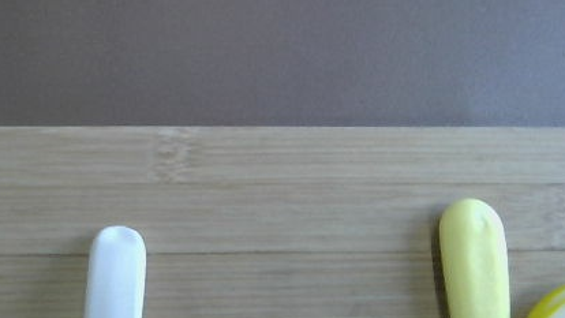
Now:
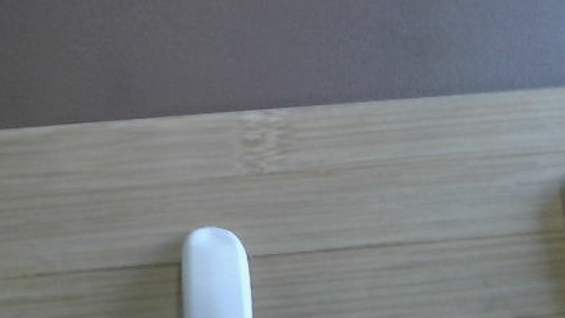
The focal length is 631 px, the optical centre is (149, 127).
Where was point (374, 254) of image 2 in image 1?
[260, 259]
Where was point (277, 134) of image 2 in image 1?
[188, 149]
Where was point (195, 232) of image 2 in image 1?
[105, 229]
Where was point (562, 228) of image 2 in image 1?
[426, 250]
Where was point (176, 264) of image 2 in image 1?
[86, 255]
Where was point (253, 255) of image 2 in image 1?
[154, 253]
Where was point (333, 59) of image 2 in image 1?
[251, 83]
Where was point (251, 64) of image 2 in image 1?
[178, 83]
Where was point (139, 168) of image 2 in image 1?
[64, 169]
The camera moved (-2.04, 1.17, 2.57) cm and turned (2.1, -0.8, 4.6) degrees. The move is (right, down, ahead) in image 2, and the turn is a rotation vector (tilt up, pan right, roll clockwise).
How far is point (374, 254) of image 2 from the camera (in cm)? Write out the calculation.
Same point in image 1: (260, 259)
Lens distortion: small
With the camera's turn undone = (260, 259) rotated by (-2.1, 0.8, -4.6) degrees = (281, 274)
Shift in x = 281 - 374 = -93 px
Pixels from centre = 281 - 149 = 132 px
Depth = (focal length · move right - pixels from centre · move ahead) / shift = (631 · (-2.04) - 132 · 2.57) / (-93) = (-1287.24 - 339.24) / (-93) = -1626.48 / (-93) = 17.5 cm
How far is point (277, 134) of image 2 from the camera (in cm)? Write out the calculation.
Same point in image 1: (188, 149)
Lens distortion: small
With the camera's turn undone = (188, 149) rotated by (-2.1, 0.8, -4.6) degrees = (199, 169)
Shift in x = 199 - 277 = -78 px
Pixels from centre = 199 - 149 = 50 px
Depth = (focal length · move right - pixels from centre · move ahead) / shift = (631 · (-2.04) - 50 · 2.57) / (-78) = (-1287.24 - 128.5) / (-78) = -1415.74 / (-78) = 18.2 cm
